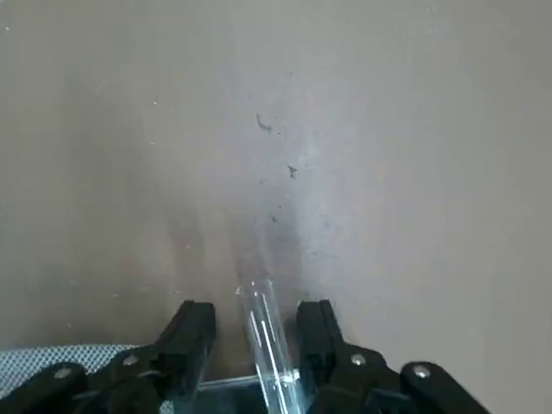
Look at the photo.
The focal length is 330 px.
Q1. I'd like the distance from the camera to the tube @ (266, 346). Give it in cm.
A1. Approximately 19.9 centimetres

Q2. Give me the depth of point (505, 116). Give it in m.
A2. Approximately 0.214 metres

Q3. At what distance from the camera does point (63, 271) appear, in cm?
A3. Approximately 20.0 centimetres

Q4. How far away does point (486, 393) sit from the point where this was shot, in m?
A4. Approximately 0.199 metres

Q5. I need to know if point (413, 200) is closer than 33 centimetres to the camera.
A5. Yes

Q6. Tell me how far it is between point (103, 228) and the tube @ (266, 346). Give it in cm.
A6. Approximately 12.2 centimetres

